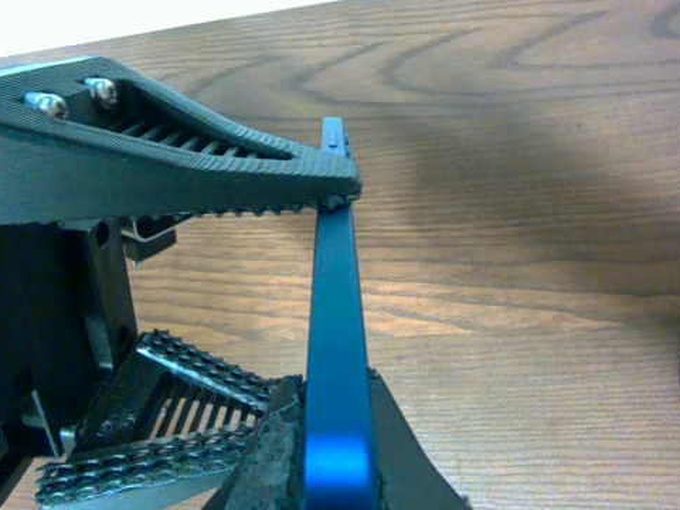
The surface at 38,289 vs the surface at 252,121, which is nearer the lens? the surface at 38,289
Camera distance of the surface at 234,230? approximately 41.4 cm
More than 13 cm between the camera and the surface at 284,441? nope
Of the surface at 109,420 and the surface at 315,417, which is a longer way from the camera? the surface at 109,420
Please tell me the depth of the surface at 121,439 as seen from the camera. approximately 13.3 cm
